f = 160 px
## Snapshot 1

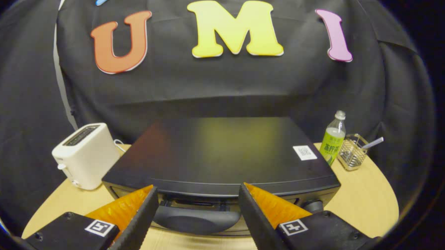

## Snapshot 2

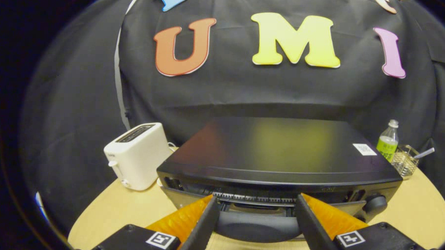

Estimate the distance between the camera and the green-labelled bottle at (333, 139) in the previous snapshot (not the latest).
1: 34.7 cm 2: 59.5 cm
1
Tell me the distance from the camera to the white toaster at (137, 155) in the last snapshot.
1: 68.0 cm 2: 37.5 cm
2
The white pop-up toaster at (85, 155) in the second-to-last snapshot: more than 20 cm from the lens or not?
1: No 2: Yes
2
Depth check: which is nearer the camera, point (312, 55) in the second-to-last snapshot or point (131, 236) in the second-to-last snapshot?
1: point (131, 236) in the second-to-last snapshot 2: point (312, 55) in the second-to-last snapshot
1
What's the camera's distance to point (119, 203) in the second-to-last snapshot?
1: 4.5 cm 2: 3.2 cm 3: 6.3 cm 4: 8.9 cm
4
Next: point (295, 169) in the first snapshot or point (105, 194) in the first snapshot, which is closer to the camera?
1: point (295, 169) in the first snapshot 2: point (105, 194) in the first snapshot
1
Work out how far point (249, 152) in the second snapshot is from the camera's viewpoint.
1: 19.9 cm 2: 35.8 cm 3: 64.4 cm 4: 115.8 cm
1
